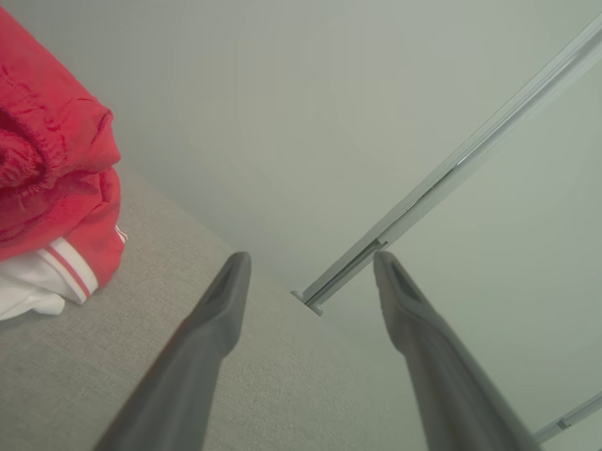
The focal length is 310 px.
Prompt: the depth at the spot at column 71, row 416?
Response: Roughly 174 millimetres.

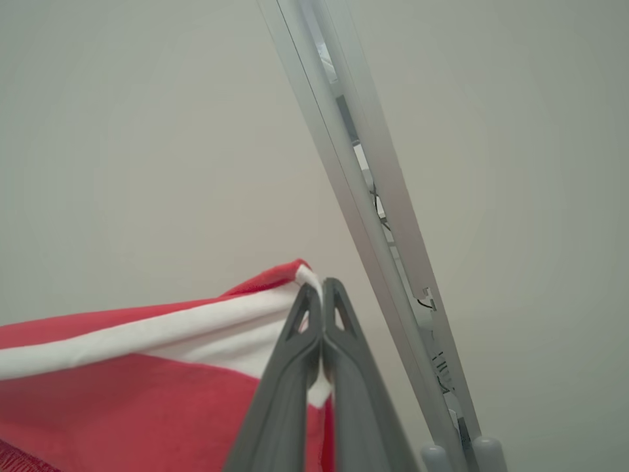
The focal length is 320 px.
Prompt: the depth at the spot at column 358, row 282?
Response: Roughly 422 millimetres.

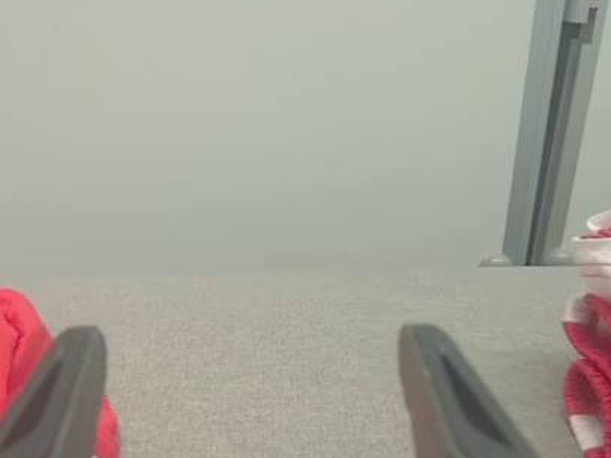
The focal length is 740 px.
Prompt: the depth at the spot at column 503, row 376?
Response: Roughly 365 millimetres.

